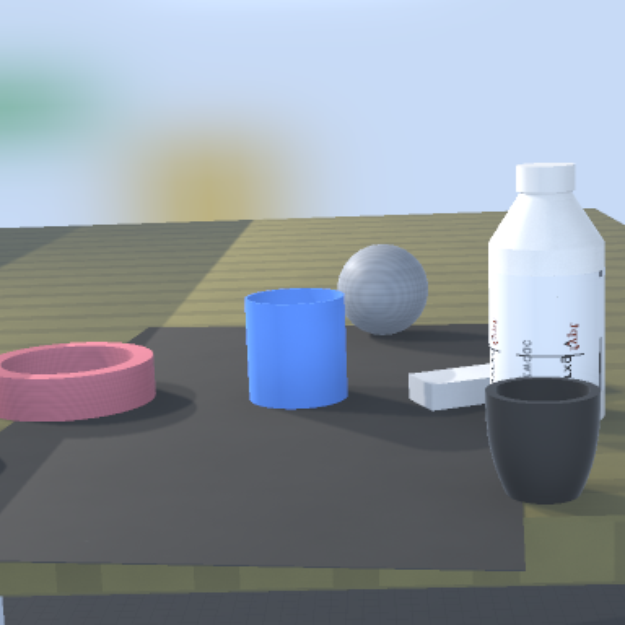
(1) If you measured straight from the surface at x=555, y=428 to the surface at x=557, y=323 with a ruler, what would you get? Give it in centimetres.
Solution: 12.5
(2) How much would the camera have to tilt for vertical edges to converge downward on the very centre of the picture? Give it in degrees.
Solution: 80
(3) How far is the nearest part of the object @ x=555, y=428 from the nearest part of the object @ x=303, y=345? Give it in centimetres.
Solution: 16.2
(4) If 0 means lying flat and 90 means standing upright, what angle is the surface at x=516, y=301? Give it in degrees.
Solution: 90
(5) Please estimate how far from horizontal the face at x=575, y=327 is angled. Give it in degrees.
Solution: 90
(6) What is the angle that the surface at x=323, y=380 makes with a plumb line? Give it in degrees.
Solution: 0
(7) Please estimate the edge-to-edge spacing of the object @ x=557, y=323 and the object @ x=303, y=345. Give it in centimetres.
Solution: 8.6
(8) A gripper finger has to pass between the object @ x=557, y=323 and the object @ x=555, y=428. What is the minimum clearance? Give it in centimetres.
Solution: 7.6
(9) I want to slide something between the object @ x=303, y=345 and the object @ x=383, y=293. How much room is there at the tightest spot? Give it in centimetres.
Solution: 12.2
